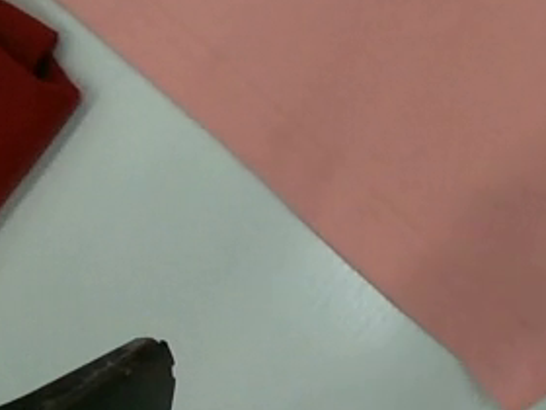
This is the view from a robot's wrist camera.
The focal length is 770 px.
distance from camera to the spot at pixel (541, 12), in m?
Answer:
Seen from the camera, the spot at pixel (541, 12) lies at a depth of 0.242 meters.
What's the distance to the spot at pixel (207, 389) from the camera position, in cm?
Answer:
From where the picture was taken, the spot at pixel (207, 389) is about 29.6 centimeters away.
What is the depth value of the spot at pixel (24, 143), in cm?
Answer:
Looking through the camera, the spot at pixel (24, 143) is about 30.6 centimeters away.
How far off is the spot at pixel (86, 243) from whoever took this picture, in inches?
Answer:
The spot at pixel (86, 243) has a depth from the camera of 12.4 inches.
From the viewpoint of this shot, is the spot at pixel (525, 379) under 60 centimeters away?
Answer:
Yes
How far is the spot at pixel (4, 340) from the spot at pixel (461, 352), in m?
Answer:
From the spot at pixel (4, 340) to the spot at pixel (461, 352) it is 0.190 meters.
